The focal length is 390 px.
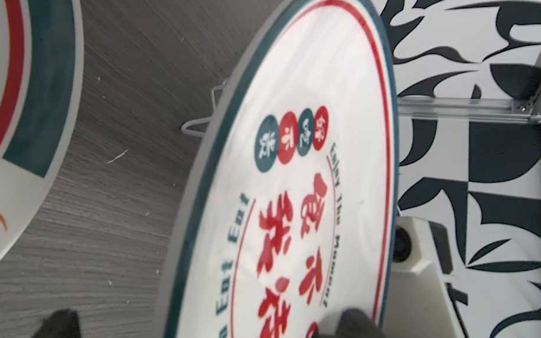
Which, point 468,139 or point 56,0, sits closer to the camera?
point 56,0

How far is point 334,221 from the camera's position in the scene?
0.197 meters

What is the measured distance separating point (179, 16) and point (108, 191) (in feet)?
0.531

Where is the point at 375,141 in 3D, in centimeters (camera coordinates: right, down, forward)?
(5.0, -1.5, 21.0)

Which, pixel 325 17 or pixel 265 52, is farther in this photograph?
pixel 325 17

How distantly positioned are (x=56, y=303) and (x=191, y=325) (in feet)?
0.629

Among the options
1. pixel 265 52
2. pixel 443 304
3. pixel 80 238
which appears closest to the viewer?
pixel 265 52

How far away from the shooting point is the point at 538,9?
25.31 inches

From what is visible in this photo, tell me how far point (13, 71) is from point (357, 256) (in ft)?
0.622

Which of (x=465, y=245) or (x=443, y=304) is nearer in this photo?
(x=443, y=304)

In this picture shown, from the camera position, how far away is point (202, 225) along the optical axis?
3.32 inches

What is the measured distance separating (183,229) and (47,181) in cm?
11.6

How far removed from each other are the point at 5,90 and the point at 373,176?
7.12 inches

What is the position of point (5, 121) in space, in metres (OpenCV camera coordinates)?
(-0.113, -0.018, 0.149)

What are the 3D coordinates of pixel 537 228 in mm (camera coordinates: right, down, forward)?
(497, 96, 882)

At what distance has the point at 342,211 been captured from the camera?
0.201m

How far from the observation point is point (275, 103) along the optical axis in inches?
4.73

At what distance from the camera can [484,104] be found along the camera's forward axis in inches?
36.52

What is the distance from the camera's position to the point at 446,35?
2.380 feet

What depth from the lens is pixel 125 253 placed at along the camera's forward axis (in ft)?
0.975

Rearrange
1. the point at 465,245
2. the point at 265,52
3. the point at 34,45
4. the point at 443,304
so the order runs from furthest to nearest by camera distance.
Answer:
the point at 465,245
the point at 443,304
the point at 34,45
the point at 265,52

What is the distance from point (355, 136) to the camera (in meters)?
0.193

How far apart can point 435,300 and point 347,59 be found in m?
0.180
